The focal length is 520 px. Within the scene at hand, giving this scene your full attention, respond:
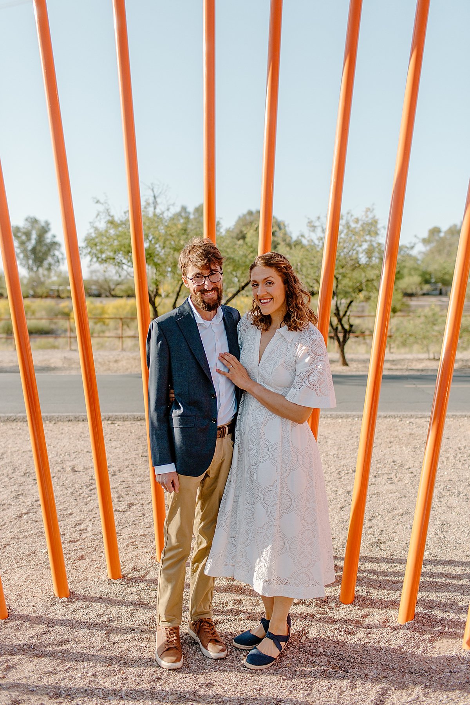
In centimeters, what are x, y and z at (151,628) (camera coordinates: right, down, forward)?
(-44, 145, 272)

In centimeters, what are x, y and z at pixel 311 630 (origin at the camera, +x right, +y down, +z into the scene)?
(40, 146, 272)

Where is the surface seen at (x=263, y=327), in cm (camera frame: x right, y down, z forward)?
(14, -12, 253)

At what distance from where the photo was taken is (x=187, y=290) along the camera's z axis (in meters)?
16.6

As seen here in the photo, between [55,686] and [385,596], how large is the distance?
72.6 inches

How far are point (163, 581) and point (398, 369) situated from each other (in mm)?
13522

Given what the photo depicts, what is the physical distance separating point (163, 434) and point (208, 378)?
34cm

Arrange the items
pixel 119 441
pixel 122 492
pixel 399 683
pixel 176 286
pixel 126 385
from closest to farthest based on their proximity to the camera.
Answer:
pixel 399 683, pixel 122 492, pixel 119 441, pixel 126 385, pixel 176 286

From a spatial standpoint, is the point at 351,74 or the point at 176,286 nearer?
the point at 351,74

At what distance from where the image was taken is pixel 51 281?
41.3 metres

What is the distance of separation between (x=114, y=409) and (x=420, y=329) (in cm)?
1183

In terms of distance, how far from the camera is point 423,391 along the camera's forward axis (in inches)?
447

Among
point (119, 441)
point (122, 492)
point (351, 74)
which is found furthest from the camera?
point (119, 441)

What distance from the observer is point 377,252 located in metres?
14.8

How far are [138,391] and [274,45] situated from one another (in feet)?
29.6

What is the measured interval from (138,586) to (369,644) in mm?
1360

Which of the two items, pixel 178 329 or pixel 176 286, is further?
pixel 176 286

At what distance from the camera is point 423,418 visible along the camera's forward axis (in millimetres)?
8484

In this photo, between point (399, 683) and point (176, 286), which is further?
point (176, 286)

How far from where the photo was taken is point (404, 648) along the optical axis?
2.56m

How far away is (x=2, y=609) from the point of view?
109 inches

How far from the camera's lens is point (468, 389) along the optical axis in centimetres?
1194

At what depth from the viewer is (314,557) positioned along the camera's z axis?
2.46 m
